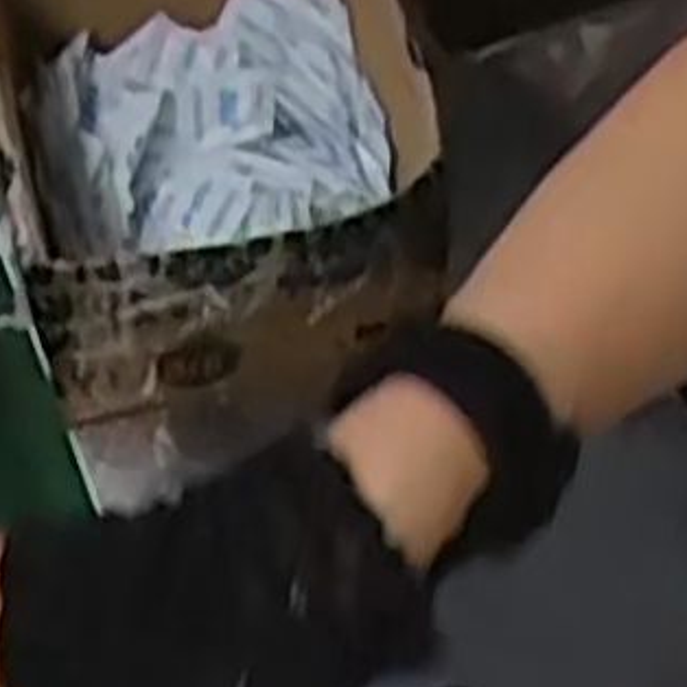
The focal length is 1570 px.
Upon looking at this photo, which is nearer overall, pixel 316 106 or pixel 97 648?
pixel 97 648

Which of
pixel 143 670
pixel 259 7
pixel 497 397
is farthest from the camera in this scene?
pixel 259 7

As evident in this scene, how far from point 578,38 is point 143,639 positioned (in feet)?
2.312

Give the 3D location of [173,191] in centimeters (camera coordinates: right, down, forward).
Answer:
(-7.2, -6.5, 67.5)

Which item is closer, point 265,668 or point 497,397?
point 265,668

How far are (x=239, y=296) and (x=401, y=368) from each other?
24.0 cm

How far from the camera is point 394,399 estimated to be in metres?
0.334

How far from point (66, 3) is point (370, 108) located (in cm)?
15.0

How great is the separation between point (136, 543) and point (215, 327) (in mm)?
291

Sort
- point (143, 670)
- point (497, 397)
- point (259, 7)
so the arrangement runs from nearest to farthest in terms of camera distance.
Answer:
point (143, 670) < point (497, 397) < point (259, 7)

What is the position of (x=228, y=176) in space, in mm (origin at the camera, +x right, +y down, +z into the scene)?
(-49, -71, 671)

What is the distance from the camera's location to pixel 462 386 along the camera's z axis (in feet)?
1.154

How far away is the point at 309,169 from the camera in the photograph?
671 mm

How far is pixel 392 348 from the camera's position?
1.158 ft

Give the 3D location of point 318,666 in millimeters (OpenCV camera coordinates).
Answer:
(-5, 64, 308)

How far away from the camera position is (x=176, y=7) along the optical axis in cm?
72.0

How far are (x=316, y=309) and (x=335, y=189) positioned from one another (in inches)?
2.82

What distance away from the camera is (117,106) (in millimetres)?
672

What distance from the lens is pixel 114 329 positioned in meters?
0.585

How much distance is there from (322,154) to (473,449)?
0.363 metres

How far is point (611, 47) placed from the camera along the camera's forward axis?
0.965m

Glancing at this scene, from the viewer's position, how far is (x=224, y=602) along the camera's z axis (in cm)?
30.7

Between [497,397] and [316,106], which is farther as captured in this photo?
[316,106]
